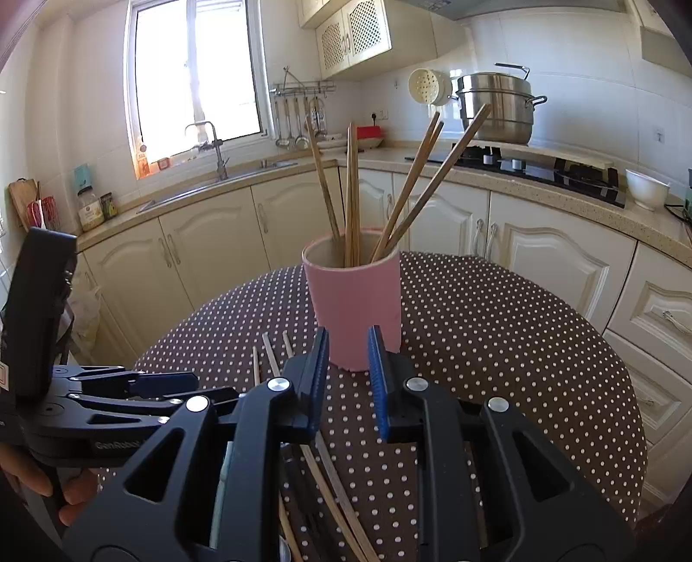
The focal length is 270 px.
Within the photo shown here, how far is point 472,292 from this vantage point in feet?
1.044

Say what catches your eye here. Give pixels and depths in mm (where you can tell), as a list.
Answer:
- steel pot (497, 108): 650 mm
- pink cup (355, 302): 202 mm
- sink (209, 184)

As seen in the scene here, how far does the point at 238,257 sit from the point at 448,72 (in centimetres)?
141.3

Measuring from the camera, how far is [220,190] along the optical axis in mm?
996

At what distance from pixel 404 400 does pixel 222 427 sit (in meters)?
0.057

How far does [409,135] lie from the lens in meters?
1.499

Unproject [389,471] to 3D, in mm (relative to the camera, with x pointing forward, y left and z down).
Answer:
(146, -29, 144)

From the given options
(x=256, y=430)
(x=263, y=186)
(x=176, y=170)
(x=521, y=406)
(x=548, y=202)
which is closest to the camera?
(x=256, y=430)

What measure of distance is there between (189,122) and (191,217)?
2.815ft

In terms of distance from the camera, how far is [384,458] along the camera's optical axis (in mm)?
157

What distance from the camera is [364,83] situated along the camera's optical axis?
5.240 ft

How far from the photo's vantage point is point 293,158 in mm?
1632

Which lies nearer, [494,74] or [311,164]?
[494,74]

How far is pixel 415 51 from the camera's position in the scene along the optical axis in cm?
99.2

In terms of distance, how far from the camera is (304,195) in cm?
120.5

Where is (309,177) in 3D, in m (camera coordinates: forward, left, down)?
(1.186, 0.181, -0.413)

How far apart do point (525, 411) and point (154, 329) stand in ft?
4.563

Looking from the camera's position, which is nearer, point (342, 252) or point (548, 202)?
point (342, 252)
